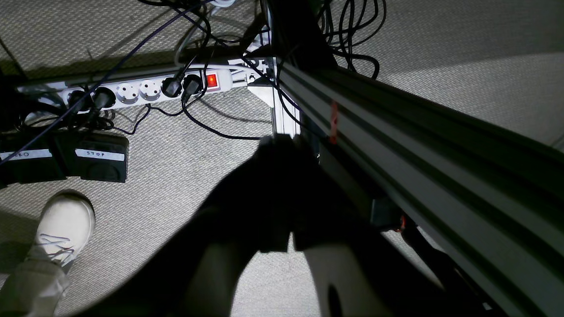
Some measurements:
Q: Tell me the distance from the camera to the spot at (x=237, y=158). In m, please.
A: 0.743 m
Q: How far is the spot at (x=210, y=7) from me, looking through this camera? In m, please.
A: 0.567 m
Q: From this vantage point, how far off is the spot at (x=53, y=106)? In m, please.
A: 0.562 m
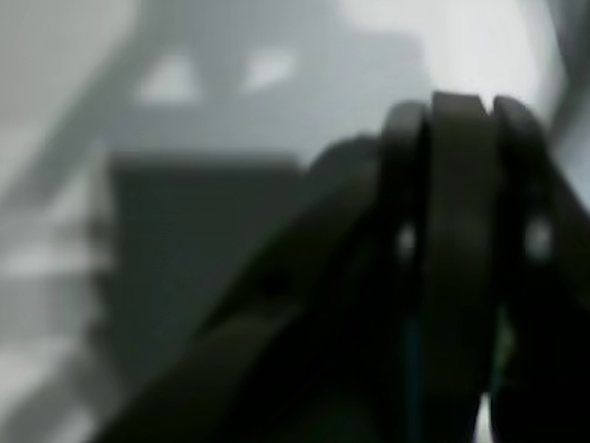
Q: Tell me the distance from the camera to the spot at (x=475, y=165). In m, please.
A: 0.102 m
Q: How far is the spot at (x=125, y=42) from me, looking through this camera? In m, please.
A: 0.188 m
Q: From this vantage point, how far off is the spot at (x=68, y=232)? In m, please.
A: 0.193 m
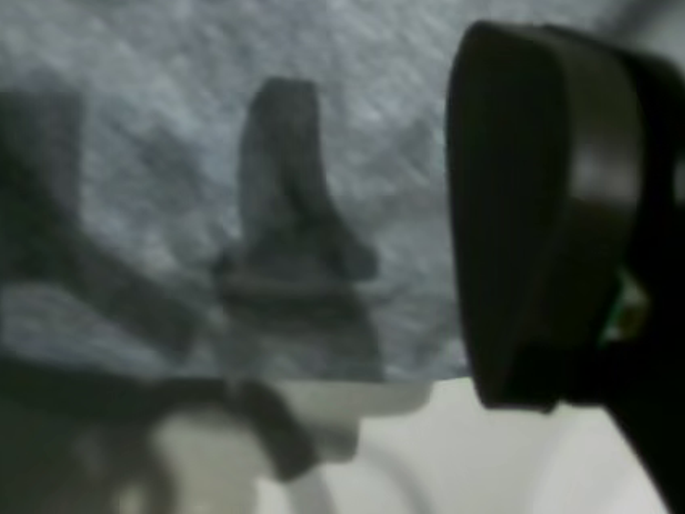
Q: Tell me the distance from the camera to the spot at (x=624, y=202). In m, please.
A: 0.079 m
Q: How far is the spot at (x=20, y=485) from me, looking through this camera? In m, please.
A: 0.216 m
Q: From this vantage point, how far off is the spot at (x=36, y=387)? In m, please.
A: 0.212 m
